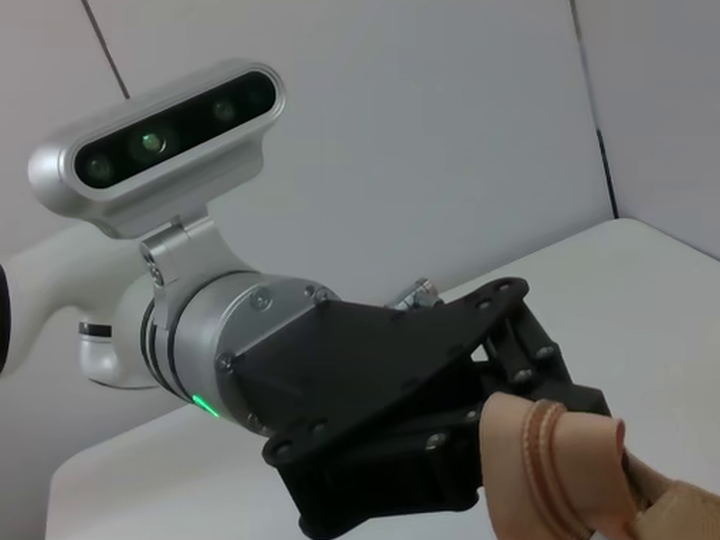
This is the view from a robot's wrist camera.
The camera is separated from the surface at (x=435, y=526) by 22.6 inches.
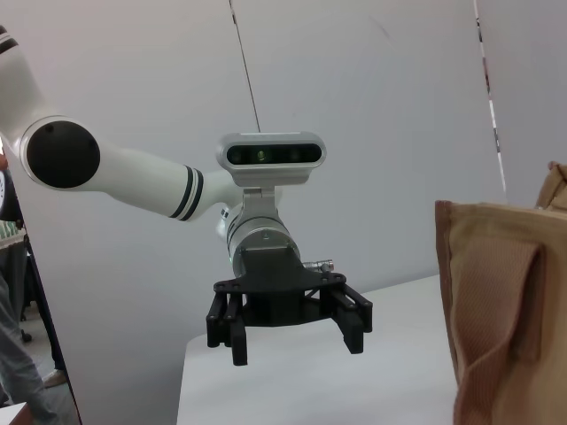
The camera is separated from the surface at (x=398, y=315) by 31.7 inches.
